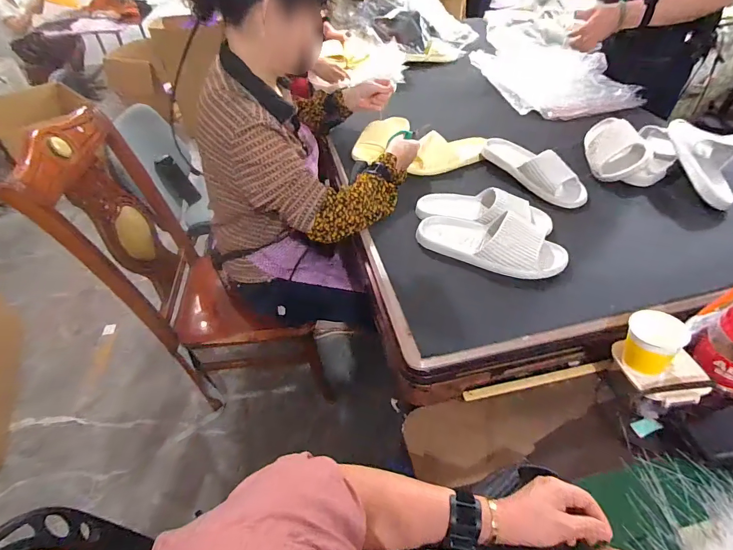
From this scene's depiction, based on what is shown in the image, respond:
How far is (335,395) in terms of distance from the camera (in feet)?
4.541

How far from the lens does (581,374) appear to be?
666 millimetres

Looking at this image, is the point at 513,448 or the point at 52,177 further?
the point at 52,177

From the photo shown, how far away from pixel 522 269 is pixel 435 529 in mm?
428

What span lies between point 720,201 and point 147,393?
1772mm

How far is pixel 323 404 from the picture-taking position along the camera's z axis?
1377mm

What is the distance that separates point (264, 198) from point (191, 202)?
2.985 feet

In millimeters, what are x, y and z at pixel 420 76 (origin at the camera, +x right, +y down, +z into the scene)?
(194, -712, 1384)

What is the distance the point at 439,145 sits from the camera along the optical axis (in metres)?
0.952

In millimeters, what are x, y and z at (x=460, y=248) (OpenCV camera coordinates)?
(174, -50, 715)

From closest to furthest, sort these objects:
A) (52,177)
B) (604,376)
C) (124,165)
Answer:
(604,376) → (52,177) → (124,165)

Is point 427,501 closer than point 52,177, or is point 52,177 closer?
point 427,501

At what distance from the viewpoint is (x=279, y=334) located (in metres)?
1.086

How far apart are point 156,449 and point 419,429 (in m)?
1.061

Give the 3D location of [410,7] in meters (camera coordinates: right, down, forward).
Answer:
(0.179, -1.090, 1.570)

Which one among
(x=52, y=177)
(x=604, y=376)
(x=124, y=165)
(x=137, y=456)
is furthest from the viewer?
(x=137, y=456)

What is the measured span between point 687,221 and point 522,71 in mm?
800

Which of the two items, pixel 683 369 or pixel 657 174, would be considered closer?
pixel 683 369

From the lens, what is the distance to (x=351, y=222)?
2.547 feet

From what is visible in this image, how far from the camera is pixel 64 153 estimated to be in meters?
0.852

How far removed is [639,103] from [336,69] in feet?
3.061

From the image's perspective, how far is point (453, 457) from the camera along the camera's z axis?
1.897 ft

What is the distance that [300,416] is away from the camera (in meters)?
1.361
